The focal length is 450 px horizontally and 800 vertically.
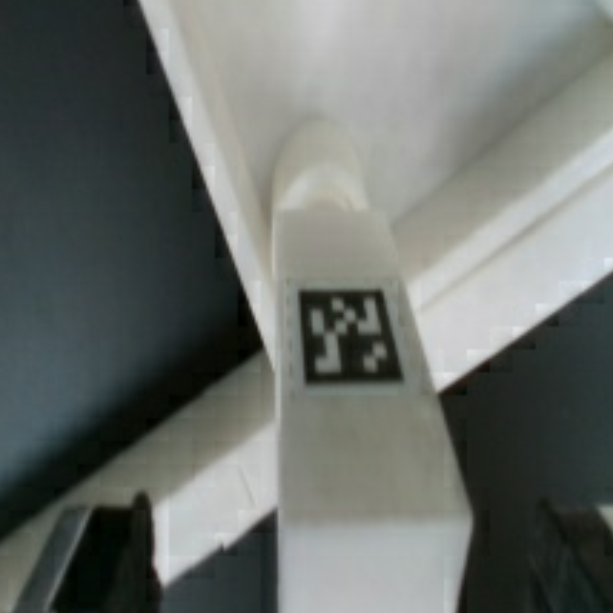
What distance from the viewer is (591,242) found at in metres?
0.15

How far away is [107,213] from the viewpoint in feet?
0.54

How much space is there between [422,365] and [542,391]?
13.1 cm

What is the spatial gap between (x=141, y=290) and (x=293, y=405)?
0.342ft

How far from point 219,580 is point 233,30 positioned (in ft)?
0.48

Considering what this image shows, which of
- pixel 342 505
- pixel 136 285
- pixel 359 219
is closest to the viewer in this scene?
pixel 342 505

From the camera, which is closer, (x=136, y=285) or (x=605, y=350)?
(x=136, y=285)

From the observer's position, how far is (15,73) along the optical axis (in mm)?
147

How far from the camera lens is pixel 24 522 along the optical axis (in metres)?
0.20

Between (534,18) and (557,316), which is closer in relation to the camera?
(534,18)

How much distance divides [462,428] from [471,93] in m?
0.09

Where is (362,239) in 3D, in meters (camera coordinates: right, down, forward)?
(0.015, -0.010, 0.119)

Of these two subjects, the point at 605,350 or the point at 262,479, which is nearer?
the point at 262,479

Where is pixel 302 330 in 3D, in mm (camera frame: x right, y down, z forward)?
(-1, 3, 100)

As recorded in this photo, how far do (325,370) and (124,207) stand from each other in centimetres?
10.1

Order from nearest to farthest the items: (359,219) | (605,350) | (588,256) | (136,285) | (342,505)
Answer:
(342,505), (359,219), (588,256), (136,285), (605,350)

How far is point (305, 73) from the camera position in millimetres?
150

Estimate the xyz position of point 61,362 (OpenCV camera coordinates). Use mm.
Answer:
(-96, 12, 180)

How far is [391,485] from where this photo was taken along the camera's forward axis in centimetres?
8.1

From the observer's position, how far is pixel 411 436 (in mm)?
87

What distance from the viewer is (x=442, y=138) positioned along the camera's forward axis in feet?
0.52

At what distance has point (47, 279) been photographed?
6.67 inches

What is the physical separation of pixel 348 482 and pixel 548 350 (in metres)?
0.15
